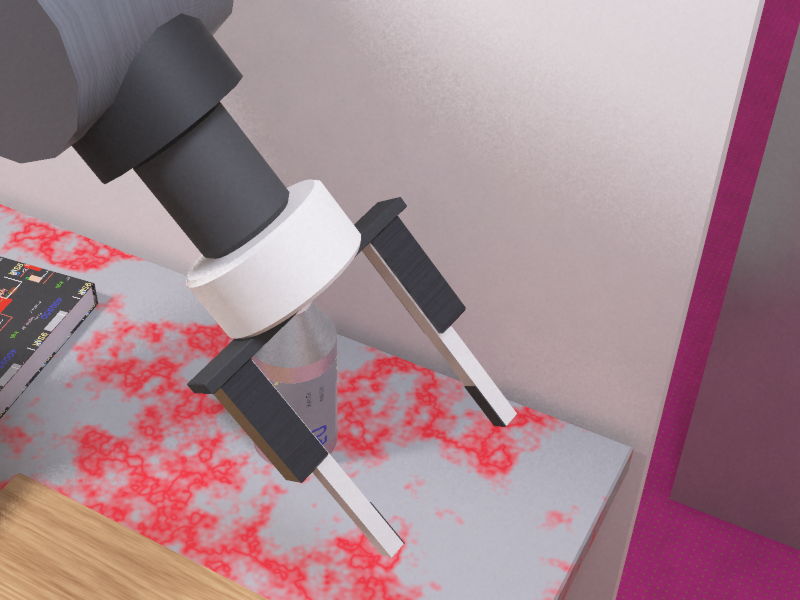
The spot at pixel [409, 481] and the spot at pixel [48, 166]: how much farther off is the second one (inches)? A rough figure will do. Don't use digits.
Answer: Seven inches.
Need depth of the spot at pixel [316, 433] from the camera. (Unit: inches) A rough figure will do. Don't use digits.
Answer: Thirty-five inches.
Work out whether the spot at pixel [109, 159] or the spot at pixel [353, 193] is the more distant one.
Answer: The spot at pixel [353, 193].
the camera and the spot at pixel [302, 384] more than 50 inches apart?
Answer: No.
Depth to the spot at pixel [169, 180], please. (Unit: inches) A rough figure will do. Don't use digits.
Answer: Twenty inches.
